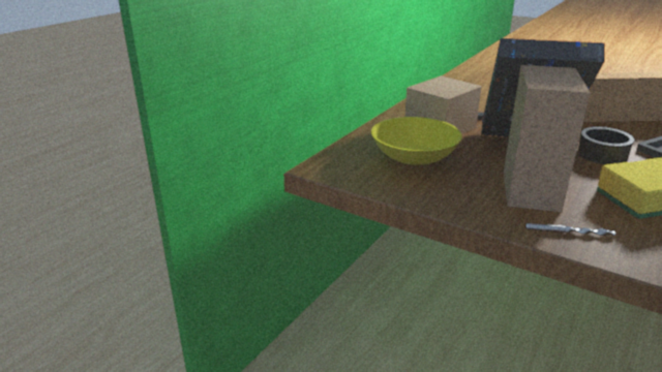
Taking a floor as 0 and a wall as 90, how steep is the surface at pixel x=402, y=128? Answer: 56°
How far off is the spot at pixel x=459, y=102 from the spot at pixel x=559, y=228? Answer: 274 millimetres
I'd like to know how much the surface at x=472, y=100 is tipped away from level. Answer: 90°
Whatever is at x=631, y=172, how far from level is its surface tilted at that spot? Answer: 0°
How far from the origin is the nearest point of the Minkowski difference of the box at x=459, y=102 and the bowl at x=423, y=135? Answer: 6 millimetres
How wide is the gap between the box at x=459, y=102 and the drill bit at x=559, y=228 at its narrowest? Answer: 235 millimetres
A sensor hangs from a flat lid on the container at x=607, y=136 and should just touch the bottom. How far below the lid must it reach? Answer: 22 millimetres
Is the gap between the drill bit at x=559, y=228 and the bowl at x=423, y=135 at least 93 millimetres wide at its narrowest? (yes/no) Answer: yes
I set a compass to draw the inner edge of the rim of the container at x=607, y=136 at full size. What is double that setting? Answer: 55 millimetres
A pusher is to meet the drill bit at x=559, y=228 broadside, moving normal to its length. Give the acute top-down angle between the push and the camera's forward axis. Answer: 9°
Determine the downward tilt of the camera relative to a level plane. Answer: 28°
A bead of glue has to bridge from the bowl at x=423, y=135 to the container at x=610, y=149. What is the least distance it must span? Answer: 170 millimetres
